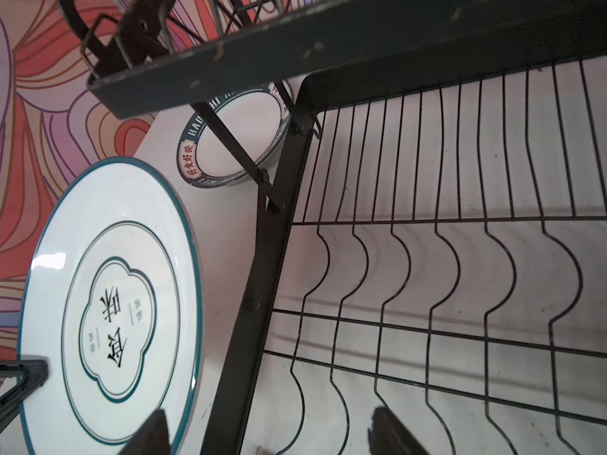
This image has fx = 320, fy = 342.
**For this photo, is the surface at <21, 365> or the surface at <417, 197> closer to the camera?**
It's the surface at <21, 365>.

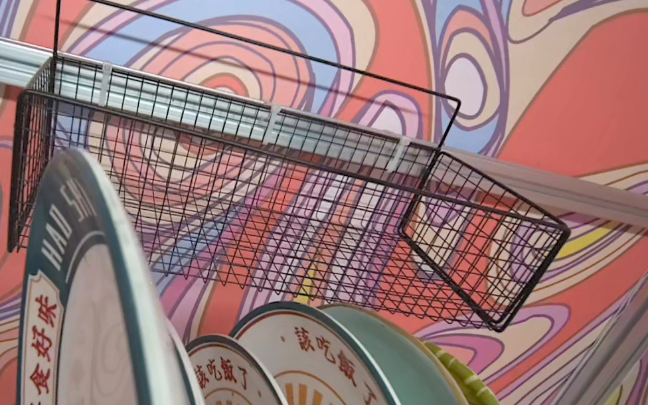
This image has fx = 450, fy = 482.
**For this photo, is the surface at <375, 330> or the surface at <631, 311> closer to the camera?**
It's the surface at <375, 330>.

